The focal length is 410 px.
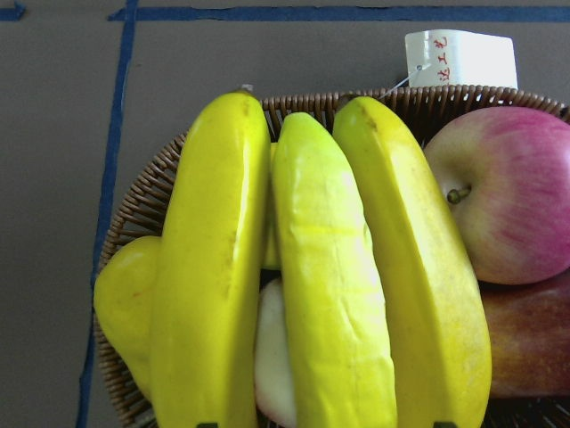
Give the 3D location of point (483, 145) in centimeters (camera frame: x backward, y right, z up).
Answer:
(-17.6, 8.4, 2.9)

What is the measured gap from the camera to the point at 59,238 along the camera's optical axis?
0.955 ft

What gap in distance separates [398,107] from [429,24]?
0.268 ft

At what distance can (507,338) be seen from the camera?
0.600ft

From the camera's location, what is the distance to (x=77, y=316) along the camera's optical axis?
28.5 centimetres

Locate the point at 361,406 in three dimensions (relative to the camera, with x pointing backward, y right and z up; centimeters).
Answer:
(-14.0, 2.6, -6.6)

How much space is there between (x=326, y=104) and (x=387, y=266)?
4.05 inches

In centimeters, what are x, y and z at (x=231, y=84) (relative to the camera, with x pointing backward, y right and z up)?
(-28.1, -3.7, 8.7)

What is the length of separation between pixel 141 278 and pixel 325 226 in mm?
93

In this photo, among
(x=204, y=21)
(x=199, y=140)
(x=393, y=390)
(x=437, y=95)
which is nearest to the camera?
(x=393, y=390)

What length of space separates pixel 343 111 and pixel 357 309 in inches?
3.50

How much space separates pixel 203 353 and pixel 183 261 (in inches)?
1.37

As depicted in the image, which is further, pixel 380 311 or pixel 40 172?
pixel 40 172

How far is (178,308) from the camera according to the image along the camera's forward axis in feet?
0.508

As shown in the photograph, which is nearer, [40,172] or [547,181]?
[547,181]

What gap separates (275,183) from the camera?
16.7cm

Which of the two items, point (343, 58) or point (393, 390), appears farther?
point (343, 58)

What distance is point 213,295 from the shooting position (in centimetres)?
15.4

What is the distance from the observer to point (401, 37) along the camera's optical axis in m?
0.266

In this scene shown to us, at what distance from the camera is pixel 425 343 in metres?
0.158

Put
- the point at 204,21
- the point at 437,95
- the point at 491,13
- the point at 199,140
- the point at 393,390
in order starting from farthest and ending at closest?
the point at 204,21 → the point at 491,13 → the point at 437,95 → the point at 199,140 → the point at 393,390

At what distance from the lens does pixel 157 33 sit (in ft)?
0.956

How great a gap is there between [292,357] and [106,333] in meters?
0.101
